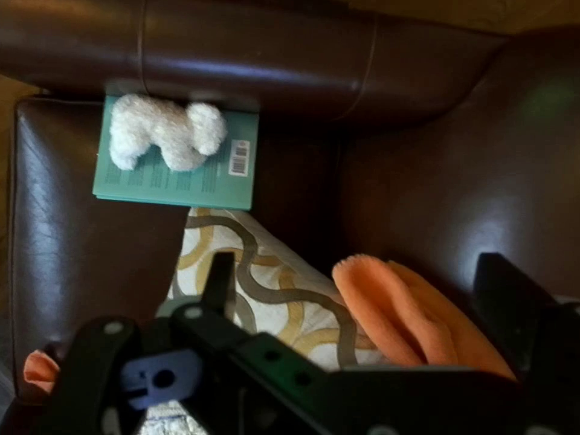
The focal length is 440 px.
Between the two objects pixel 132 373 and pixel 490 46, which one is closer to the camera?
pixel 132 373

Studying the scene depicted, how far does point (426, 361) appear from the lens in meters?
0.470

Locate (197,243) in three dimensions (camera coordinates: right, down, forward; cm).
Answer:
(-13.9, 3.9, 65.4)

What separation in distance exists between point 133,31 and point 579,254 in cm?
53.0

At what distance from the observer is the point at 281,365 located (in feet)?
0.288

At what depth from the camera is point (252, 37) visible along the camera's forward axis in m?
0.534

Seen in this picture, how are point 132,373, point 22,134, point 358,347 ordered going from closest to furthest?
point 132,373
point 358,347
point 22,134

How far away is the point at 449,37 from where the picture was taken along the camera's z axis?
0.584 meters

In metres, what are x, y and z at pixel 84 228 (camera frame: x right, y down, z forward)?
(-0.331, 0.017, 0.698)

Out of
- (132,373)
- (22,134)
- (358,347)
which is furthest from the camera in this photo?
(22,134)

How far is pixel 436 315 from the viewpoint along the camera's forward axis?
50.2cm

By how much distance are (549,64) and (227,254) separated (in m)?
0.513

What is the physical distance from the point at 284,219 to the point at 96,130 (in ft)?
1.076

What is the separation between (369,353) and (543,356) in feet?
1.436

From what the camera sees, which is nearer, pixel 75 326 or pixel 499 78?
pixel 499 78

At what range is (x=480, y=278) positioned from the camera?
0.159 m

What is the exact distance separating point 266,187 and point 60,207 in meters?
0.330

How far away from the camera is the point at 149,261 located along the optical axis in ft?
2.350

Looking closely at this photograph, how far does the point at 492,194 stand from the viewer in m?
0.528

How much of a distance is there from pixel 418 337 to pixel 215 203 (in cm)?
36.5

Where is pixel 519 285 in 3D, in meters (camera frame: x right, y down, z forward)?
(0.068, 0.020, 0.136)

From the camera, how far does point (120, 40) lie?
504 millimetres

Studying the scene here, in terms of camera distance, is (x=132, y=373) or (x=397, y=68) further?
(x=397, y=68)
